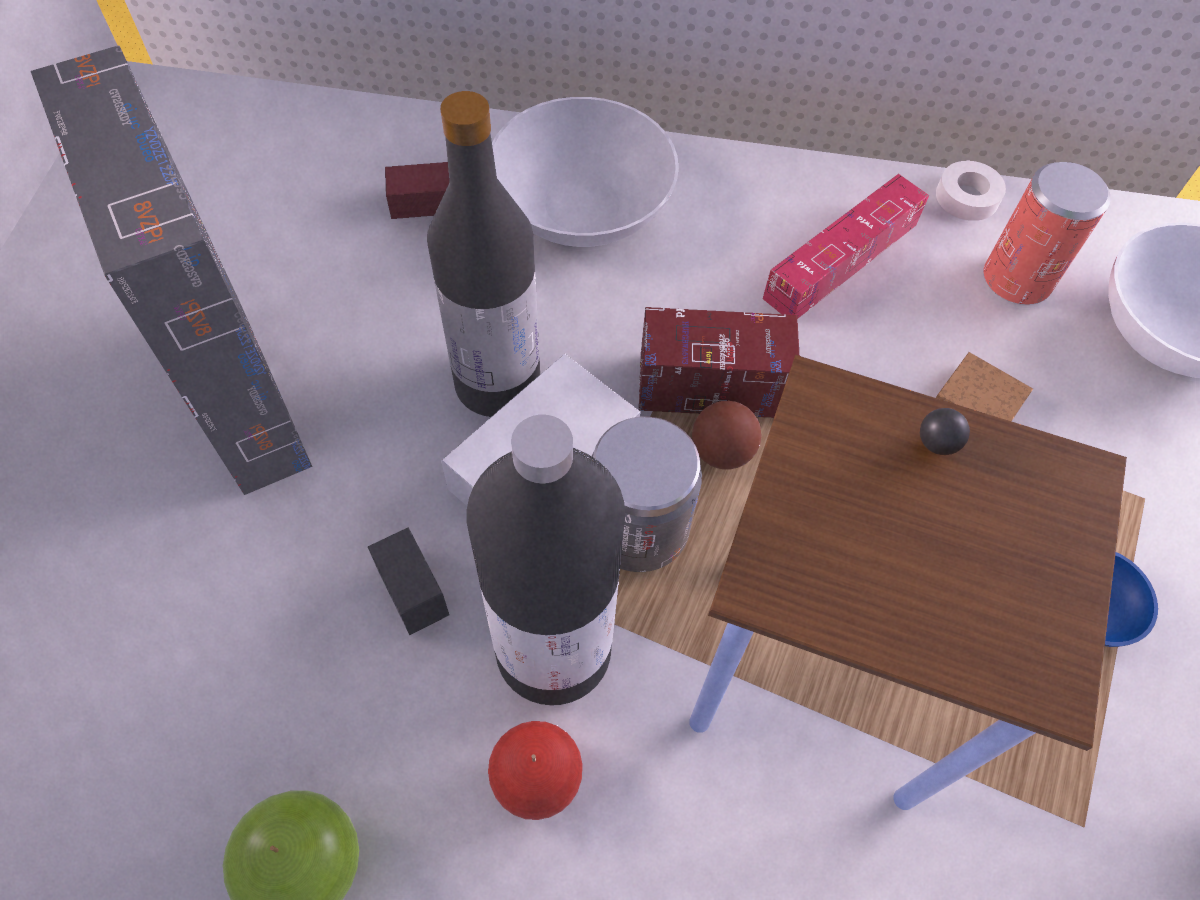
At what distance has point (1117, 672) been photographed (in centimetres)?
74.7

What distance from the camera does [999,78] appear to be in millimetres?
1003

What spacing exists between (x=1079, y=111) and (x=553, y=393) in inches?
25.83

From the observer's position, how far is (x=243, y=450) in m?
0.755

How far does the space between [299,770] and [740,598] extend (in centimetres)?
37.9

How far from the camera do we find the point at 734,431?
781mm

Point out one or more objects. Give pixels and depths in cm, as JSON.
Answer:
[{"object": "can", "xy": [1046, 232], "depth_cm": 83.9}, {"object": "jar", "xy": [652, 488], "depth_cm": 69.0}]

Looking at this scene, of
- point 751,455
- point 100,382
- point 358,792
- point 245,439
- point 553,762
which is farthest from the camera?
point 100,382

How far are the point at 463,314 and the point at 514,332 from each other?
0.045m

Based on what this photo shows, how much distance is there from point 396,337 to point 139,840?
44.6 cm

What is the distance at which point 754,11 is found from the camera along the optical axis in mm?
981

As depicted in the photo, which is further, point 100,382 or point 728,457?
point 100,382

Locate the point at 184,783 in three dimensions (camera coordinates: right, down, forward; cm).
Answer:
(-29.2, 23.5, 69.1)

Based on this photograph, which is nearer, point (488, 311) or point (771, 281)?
point (488, 311)

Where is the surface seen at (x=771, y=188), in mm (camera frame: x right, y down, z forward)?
(173, -263, 988)

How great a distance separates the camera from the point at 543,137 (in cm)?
97.5

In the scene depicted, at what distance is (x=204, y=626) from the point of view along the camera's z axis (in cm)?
74.8

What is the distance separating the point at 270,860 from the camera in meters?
0.596
